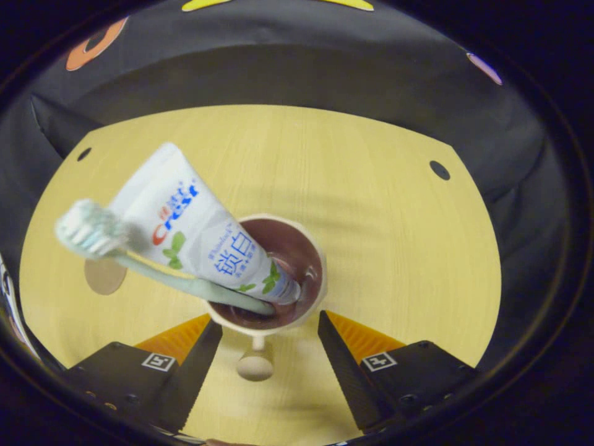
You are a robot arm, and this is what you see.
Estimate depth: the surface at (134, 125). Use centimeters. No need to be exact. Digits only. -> 31
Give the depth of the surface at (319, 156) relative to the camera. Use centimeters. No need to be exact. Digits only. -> 29
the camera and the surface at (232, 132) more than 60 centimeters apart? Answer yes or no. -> no
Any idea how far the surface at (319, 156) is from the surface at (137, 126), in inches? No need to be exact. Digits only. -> 17
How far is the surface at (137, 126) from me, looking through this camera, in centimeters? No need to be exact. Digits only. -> 31
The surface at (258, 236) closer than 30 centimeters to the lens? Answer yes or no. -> yes
